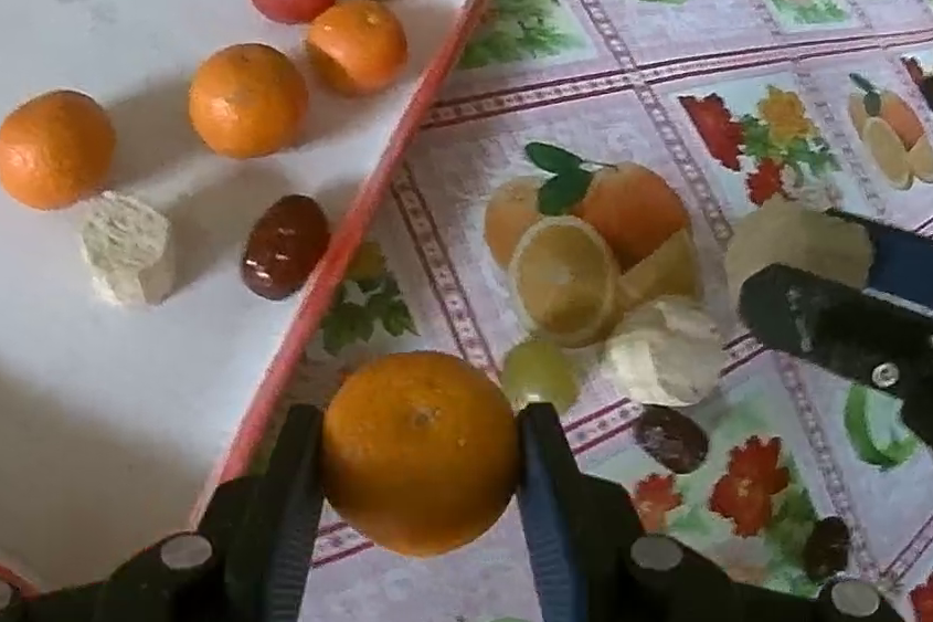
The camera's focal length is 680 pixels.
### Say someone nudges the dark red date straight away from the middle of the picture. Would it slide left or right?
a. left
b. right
a

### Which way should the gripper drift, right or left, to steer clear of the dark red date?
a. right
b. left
a

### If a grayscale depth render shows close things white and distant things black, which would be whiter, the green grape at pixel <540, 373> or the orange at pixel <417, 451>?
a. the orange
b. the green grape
a

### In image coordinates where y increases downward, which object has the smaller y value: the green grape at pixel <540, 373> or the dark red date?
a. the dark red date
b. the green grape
a

